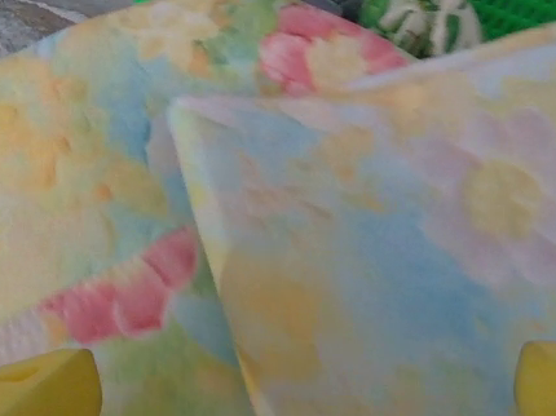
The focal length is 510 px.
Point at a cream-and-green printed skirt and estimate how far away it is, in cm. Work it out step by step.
Location: (418, 4)
Opposite edges: (361, 7), (472, 7)
Apparent span = 472 - 361 = 111 px
Actual span ≈ 4.8 cm
Depth = focal length * actual span / apparent span = 510 * 4.8 / 111 = 22.1 cm
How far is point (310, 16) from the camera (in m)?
0.15
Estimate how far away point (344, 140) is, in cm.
13.2
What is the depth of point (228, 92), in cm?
14.0
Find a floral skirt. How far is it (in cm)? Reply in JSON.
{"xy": [470, 231], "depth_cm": 12.8}
